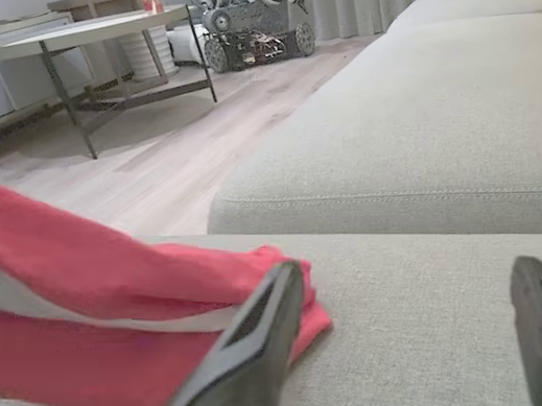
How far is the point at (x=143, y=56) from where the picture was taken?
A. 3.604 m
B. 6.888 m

A. 3.604 m

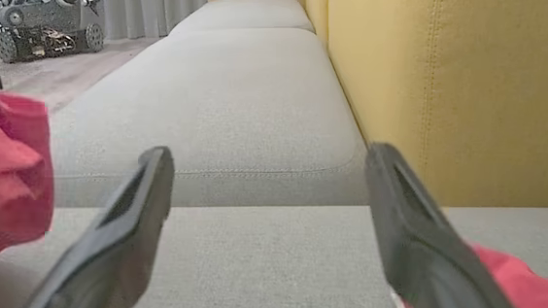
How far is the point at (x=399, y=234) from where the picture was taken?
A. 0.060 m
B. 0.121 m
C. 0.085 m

C. 0.085 m

